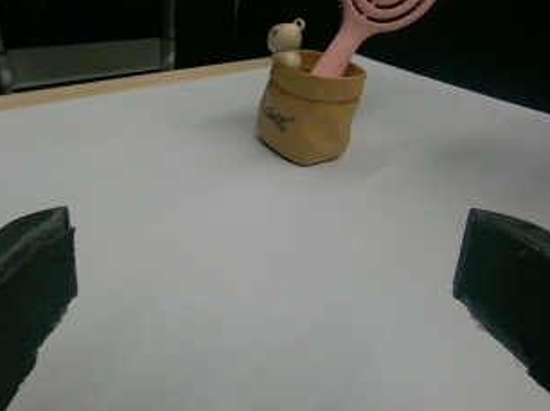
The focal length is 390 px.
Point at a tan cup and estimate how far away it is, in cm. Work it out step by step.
Position in the image: (308, 104)
Edges: (265, 93), (350, 122)
Apparent size = sqrt((350 - 265)^2 + (122 - 93)^2) = 90 px
Physical size: about 7.4 cm
Distance = focal length * physical size / apparent size = 390 * 7.4 / 90 = 32.1 cm
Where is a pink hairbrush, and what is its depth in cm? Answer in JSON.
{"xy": [380, 15], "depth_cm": 28.5}
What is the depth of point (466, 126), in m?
0.456
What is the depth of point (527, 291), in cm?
6.5
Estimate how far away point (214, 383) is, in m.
0.162
